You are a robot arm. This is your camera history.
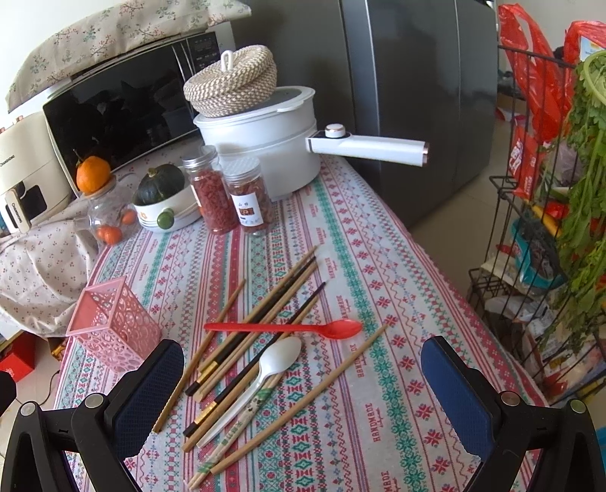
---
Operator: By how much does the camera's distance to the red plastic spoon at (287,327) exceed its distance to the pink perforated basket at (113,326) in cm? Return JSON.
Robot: {"result_cm": 7.4}
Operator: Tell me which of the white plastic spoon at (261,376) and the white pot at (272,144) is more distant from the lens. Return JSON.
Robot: {"result": "white pot"}
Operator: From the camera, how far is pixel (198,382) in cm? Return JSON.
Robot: {"result_cm": 27.0}
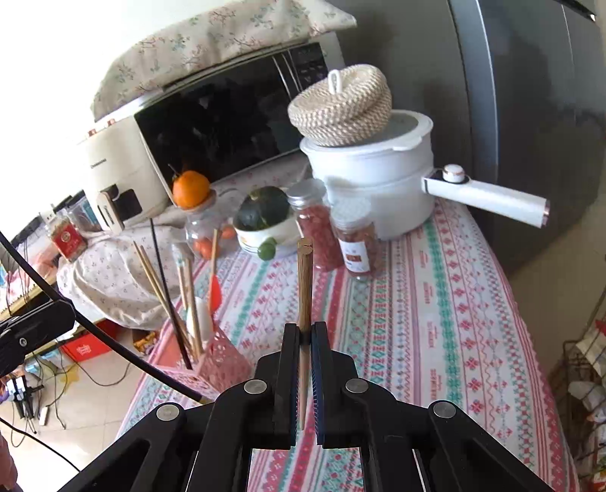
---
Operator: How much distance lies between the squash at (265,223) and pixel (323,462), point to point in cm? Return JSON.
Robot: {"result_cm": 39.9}
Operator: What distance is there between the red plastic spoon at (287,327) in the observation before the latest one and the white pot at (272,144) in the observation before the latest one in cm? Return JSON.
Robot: {"result_cm": 30.0}
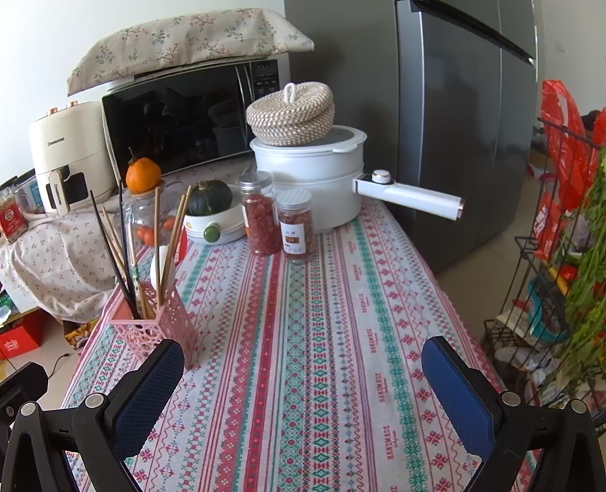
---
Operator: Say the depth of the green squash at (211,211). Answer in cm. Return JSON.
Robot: {"result_cm": 53.0}
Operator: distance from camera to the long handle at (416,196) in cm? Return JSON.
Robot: {"result_cm": 46.1}
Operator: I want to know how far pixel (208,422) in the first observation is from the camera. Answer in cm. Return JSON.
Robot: {"result_cm": 23.3}
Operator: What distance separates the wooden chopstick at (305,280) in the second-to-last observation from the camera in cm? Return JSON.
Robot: {"result_cm": 13.2}
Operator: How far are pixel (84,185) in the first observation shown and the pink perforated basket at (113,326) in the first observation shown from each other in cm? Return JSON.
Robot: {"result_cm": 37.1}
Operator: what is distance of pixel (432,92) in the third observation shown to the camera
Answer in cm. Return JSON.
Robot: {"result_cm": 48.7}
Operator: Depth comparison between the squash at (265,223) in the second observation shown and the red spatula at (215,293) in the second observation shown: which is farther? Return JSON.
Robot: {"result": "squash"}
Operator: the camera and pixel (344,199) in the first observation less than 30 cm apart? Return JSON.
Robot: {"result": false}
